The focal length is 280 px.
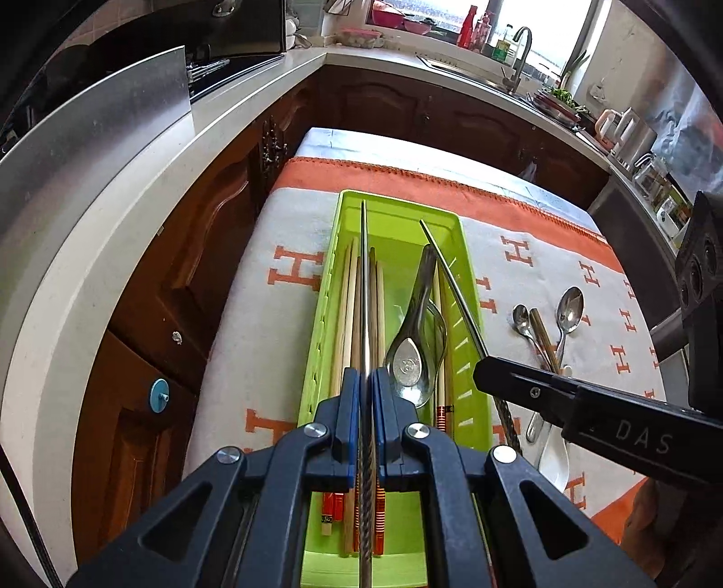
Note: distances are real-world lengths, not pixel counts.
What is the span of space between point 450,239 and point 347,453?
232 mm

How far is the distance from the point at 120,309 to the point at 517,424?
1.110 feet

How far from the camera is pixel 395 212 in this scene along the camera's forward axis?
25.5 centimetres

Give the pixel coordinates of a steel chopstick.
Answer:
[363, 289]

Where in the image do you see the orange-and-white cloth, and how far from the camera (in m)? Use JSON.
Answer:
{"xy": [280, 343], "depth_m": 0.204}

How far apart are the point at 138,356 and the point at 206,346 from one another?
0.149m

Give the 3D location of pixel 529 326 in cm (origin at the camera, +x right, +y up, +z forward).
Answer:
(18.0, -2.0, 25.3)

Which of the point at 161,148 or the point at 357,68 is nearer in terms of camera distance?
the point at 161,148

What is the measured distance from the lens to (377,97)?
2.096ft

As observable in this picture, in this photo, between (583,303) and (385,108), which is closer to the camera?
(583,303)

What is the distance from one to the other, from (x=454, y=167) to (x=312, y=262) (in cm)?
32.6

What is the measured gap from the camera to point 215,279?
1.118ft

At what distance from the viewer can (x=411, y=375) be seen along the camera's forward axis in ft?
0.663

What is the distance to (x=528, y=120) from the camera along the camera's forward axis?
1.992ft

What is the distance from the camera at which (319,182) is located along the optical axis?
0.313 meters

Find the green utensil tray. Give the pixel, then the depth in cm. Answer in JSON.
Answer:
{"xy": [470, 289], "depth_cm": 20.6}

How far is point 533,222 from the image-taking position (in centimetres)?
36.3

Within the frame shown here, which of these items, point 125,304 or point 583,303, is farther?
point 583,303

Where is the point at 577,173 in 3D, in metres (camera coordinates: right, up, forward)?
(0.814, 0.497, 0.708)

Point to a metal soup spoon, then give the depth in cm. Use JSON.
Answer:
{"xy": [414, 357], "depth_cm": 21.0}

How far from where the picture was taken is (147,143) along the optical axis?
170mm
